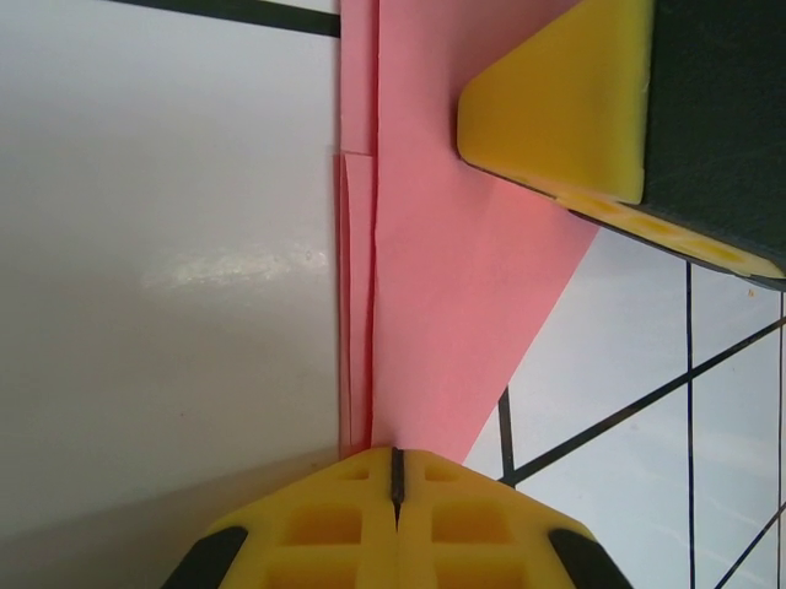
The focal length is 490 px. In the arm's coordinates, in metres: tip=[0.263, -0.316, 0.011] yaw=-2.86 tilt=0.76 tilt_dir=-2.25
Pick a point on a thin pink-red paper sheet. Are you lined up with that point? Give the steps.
Thin pink-red paper sheet: pixel (464, 258)
Going straight down, the gripper lands at: (387, 468)
Error right in the picture ≈ 0.020 m
Error up in the picture ≈ 0.042 m
Picture right, in the arm's axes = (cos(yaw), sin(yaw)) = (cos(-2.86), sin(-2.86)) = (-0.961, -0.278)
Picture up, in the arm's axes = (-sin(yaw), cos(yaw)) = (0.278, -0.961)
Move = error right × picture right + error up × picture up = 0.020 × (-0.961, -0.278) + 0.042 × (0.278, -0.961) = (-0.008, -0.046) m
Target = tip + move = (0.263, -0.316) + (-0.008, -0.046) = (0.255, -0.362) m
Distance to move = √((-0.008)² + (-0.046)²) = 0.047 m
Lined up (within 0.02 m)? 0.047 ≥ 0.02, so no
